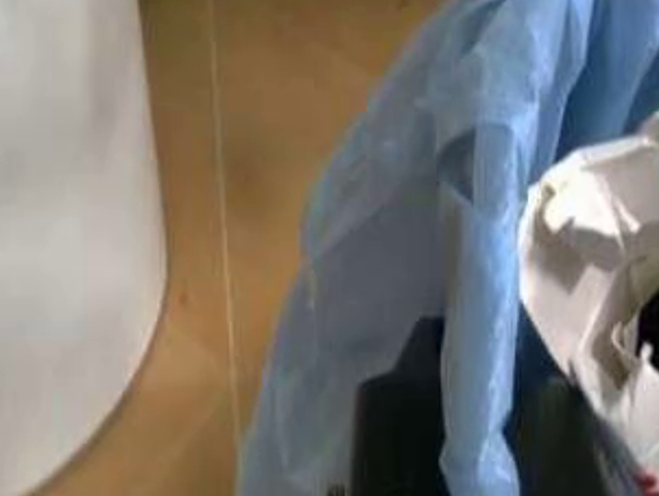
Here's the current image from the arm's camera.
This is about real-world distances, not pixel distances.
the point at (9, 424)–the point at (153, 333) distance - 0.13 metres.
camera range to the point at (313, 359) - 0.14 metres.
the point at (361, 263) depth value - 0.13 metres.
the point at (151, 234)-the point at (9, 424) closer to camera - The point at (9, 424).
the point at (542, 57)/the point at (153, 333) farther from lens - The point at (153, 333).
